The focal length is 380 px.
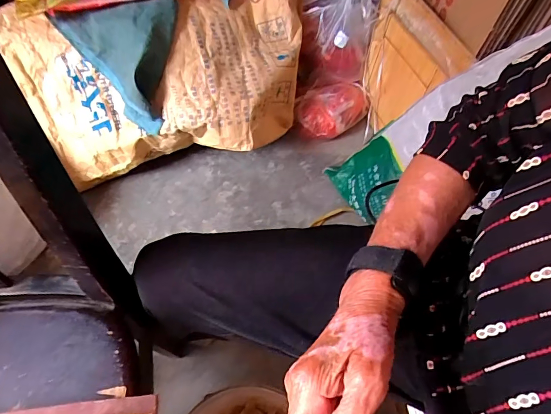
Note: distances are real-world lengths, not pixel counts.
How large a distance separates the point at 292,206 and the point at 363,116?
0.370 meters

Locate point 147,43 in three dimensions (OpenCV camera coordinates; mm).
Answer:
(-280, -356, 826)

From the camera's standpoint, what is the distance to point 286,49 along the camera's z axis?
100.2 cm

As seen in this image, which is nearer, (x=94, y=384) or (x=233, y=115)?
(x=94, y=384)

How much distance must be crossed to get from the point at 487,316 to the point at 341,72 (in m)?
0.988

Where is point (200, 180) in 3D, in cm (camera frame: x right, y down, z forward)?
(-21.0, -7.4, 105.4)

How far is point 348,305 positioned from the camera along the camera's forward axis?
28.8cm

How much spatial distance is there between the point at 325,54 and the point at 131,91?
559mm

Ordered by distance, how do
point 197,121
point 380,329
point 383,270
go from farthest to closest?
point 197,121 > point 383,270 > point 380,329

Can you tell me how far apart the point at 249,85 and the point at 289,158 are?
0.263 meters

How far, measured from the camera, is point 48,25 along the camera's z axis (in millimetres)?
853

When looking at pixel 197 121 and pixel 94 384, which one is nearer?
pixel 94 384

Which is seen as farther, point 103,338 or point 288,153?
point 288,153

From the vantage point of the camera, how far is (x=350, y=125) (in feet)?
3.746

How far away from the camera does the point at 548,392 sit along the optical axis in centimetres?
24.2

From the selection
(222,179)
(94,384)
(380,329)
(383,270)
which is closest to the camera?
(380,329)

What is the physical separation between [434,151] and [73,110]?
86.6 centimetres

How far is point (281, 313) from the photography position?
0.398 meters

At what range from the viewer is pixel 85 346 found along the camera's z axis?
0.413 meters

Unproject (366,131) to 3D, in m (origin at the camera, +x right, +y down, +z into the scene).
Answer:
(0.274, -0.227, 1.146)

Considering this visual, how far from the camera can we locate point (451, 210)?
1.078 ft

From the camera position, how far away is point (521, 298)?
265 mm

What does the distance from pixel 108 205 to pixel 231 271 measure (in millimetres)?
733
